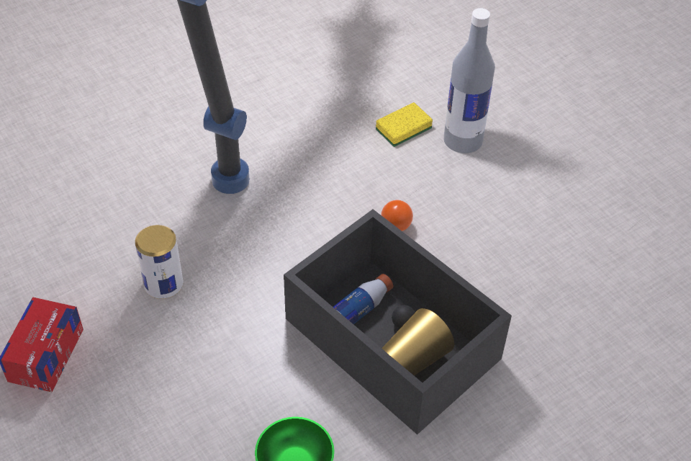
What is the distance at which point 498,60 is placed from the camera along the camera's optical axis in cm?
219.1

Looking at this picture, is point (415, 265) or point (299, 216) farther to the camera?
point (299, 216)

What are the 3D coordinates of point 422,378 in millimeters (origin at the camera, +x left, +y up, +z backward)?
(-122, -235, -1686)

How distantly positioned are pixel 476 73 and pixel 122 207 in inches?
26.73

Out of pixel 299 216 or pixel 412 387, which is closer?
pixel 412 387

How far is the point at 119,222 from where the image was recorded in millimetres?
1889

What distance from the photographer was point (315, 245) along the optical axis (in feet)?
6.109

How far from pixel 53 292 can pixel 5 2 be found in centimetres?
81.3

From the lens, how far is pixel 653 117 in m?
2.089

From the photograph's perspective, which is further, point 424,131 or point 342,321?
point 424,131

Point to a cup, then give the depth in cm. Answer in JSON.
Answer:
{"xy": [420, 341], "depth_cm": 164.0}

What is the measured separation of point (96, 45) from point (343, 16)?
0.525m

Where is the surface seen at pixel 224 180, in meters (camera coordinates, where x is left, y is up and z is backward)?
(0.219, 0.090, -1.912)

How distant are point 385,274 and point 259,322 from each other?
0.224 m

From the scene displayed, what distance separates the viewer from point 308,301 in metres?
1.654

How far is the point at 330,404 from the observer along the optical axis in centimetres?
165.6

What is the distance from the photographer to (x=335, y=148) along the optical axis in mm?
2017

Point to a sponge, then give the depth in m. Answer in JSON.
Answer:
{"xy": [404, 124], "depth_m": 2.029}

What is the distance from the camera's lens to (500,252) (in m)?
1.860
